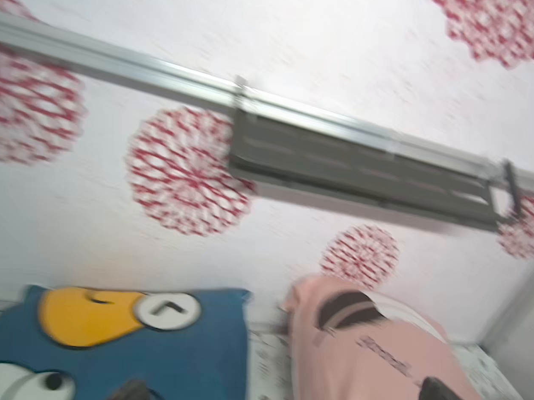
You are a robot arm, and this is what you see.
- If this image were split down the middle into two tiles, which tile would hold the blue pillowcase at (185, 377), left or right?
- left
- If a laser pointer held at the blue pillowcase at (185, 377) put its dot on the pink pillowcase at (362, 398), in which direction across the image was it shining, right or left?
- right
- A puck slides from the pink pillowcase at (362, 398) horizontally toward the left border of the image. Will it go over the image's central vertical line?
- yes
